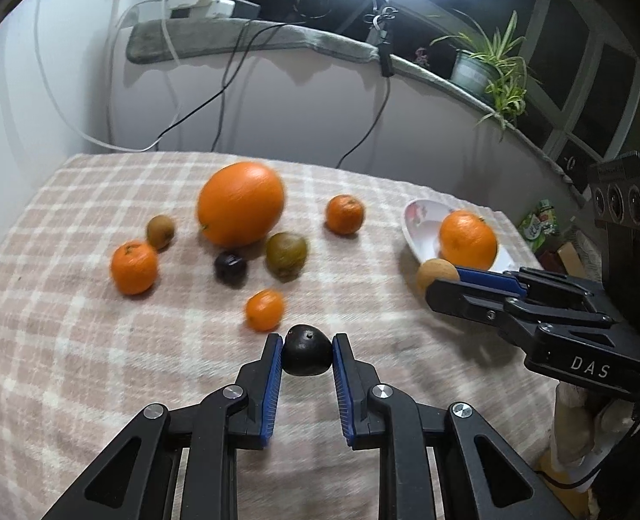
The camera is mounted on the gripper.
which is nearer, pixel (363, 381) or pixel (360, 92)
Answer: pixel (363, 381)
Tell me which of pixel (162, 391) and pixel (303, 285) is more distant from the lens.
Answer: pixel (303, 285)
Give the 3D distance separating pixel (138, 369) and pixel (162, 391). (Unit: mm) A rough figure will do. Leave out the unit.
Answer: 21
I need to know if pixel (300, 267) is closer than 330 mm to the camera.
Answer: Yep.
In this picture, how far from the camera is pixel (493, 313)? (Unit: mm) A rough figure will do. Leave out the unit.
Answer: 100
